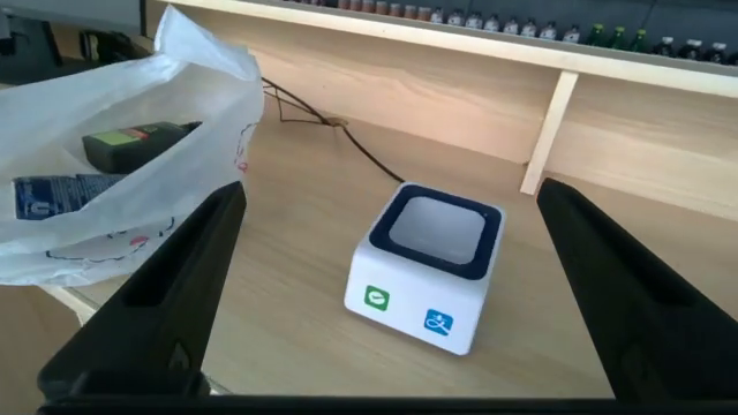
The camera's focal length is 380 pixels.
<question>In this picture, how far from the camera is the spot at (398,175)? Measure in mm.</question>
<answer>approx. 487 mm</answer>
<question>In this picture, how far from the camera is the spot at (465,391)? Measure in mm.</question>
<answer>approx. 239 mm</answer>
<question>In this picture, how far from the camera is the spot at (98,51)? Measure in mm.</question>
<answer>approx. 792 mm</answer>
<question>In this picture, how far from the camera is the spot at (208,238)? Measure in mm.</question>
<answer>approx. 89 mm</answer>
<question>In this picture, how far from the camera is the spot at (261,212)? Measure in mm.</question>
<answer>approx. 385 mm</answer>
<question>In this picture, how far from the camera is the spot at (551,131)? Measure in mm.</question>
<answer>approx. 437 mm</answer>
